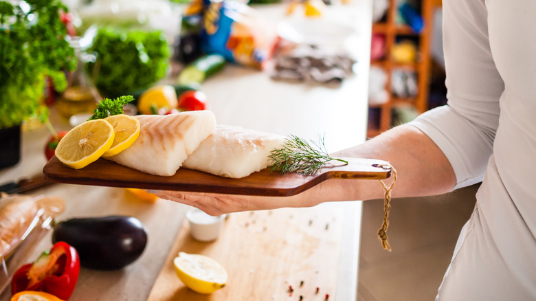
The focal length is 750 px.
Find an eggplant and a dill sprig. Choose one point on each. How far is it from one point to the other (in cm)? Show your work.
Eggplant: pixel (103, 240), depth ≈ 101.0 cm
Dill sprig: pixel (300, 156), depth ≈ 90.2 cm
Gap in the image plane ≈ 28.6 cm
Depth gap = 101.0 - 90.2 = 10.8 cm
Distance = sqrt(gap in the image plane^2 + depth gap^2) = sqrt(28.6^2 + 10.8^2) = 30.6 cm
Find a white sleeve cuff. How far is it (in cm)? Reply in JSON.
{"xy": [458, 143], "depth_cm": 100.5}
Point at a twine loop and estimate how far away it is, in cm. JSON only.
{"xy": [386, 207], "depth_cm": 89.8}
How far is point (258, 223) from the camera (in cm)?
114.4
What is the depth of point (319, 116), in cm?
150.9
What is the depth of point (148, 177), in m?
0.889
